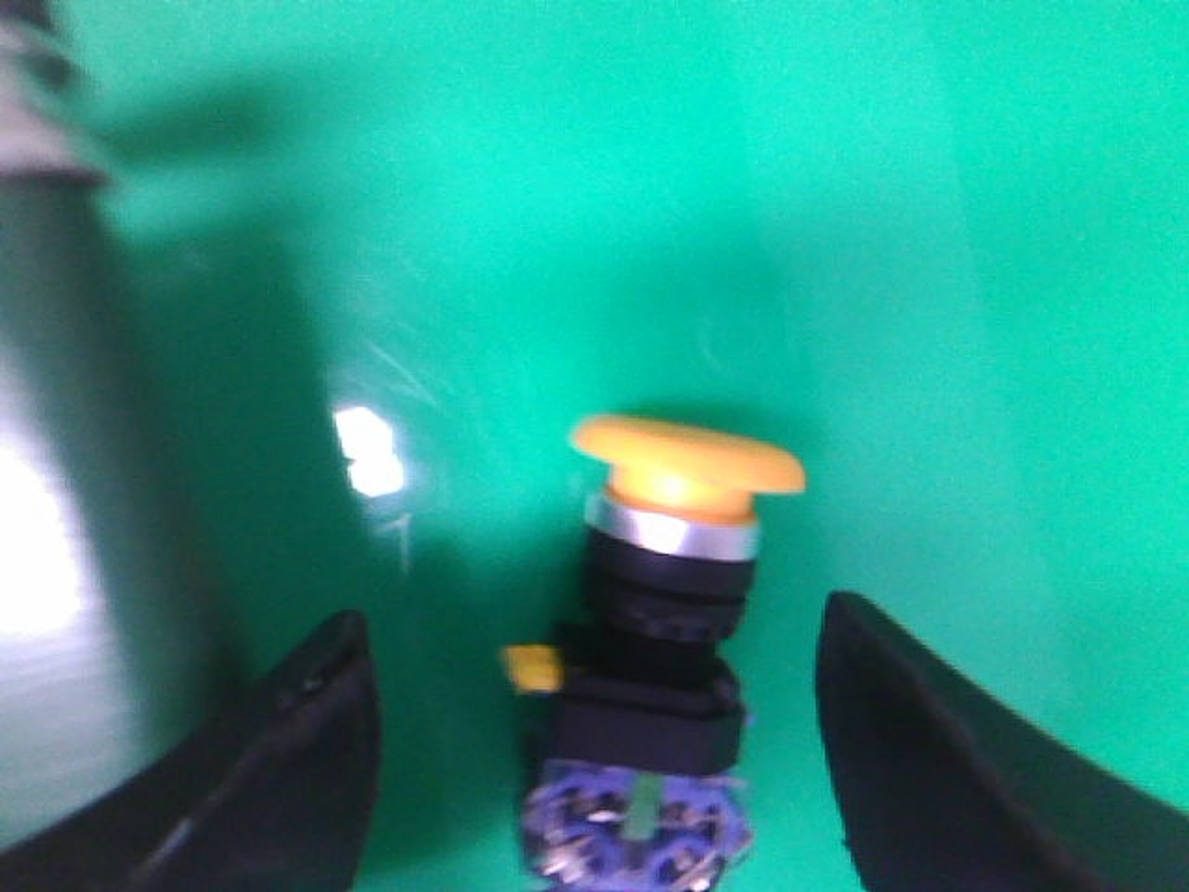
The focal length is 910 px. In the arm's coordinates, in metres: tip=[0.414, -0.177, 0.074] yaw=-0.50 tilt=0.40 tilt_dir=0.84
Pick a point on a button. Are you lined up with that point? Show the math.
Button: pixel (667, 614)
Going straight down, the gripper lands at: (592, 629)
Gap right in the image ≈ 0.011 m
Gap up in the image ≈ 0.003 m
Image right, in the arm's axes = (cos(yaw), sin(yaw)) = (cos(-0.50), sin(-0.50)) = (0.878, -0.479)
Image up, in the arm's axes = (-sin(yaw), cos(yaw)) = (0.479, 0.878)
Move = gap right × image right + gap up × image up = 0.011 × (0.878, -0.479) + 0.003 × (0.479, 0.878) = (0.011, -0.003) m
New position = tip + move = (0.414, -0.177) + (0.011, -0.003) = (0.425, -0.180) m
Distance to move = √(0.011² + (-0.003)²) = 0.011 m
Lined up (within 0.02 m)? 0.011 < 0.02, so yes
